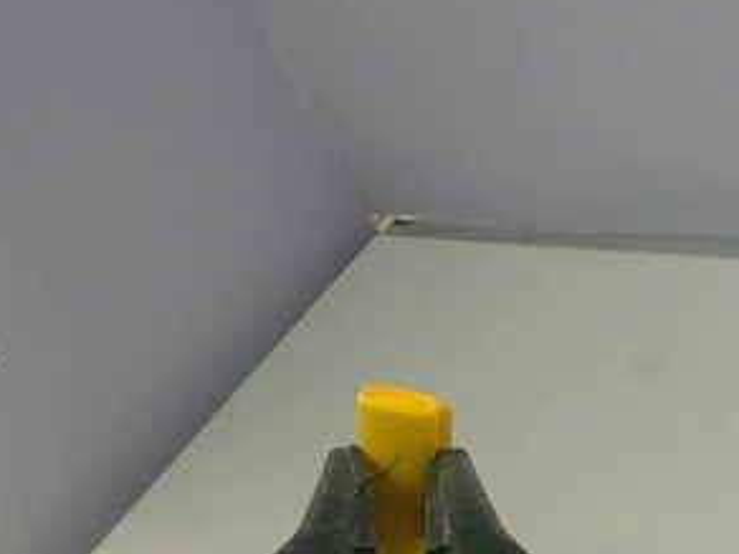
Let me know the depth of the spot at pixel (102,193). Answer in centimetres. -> 83.7 cm.
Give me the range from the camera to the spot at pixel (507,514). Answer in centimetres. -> 62.6 cm.
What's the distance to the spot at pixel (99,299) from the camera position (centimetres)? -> 84.2 cm.
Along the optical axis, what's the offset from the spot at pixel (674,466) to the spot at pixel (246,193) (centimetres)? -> 34.1 cm.
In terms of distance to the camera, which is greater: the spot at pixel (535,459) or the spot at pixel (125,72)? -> The spot at pixel (125,72).
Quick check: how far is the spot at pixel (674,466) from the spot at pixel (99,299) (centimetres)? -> 49.0 cm.
